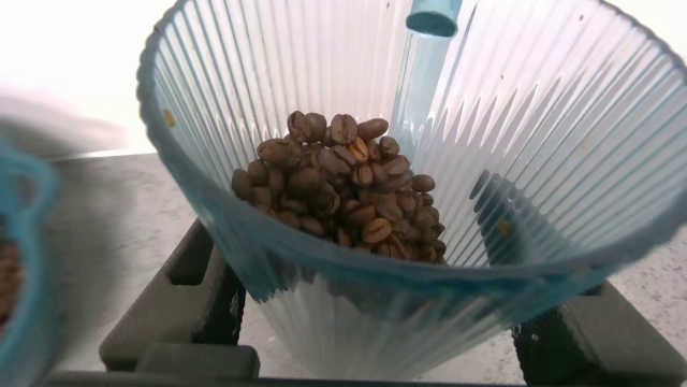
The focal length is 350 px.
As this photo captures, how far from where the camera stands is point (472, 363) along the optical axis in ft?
0.771

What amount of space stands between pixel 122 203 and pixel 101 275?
0.060 m

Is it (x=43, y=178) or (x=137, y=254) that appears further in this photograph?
(x=137, y=254)

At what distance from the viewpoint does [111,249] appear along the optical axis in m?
0.253

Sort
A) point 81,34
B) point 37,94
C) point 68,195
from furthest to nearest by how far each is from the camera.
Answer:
point 68,195
point 37,94
point 81,34

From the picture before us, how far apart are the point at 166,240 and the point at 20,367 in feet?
0.367

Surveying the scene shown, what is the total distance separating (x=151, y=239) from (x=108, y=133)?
3.84 inches

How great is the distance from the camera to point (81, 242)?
0.833 ft

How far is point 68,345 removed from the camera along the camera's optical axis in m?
0.216

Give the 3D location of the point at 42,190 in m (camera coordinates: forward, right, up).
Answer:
(0.183, -0.158, 0.003)

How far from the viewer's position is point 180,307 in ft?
0.241

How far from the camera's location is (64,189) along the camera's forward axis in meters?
0.277

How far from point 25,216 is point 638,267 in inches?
17.10

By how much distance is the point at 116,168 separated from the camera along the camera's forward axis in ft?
0.962

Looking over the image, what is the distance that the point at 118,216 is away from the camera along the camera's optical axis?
0.882 ft

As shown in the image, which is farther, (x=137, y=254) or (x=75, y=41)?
(x=137, y=254)

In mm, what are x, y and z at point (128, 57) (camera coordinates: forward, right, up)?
(233, -144, 94)
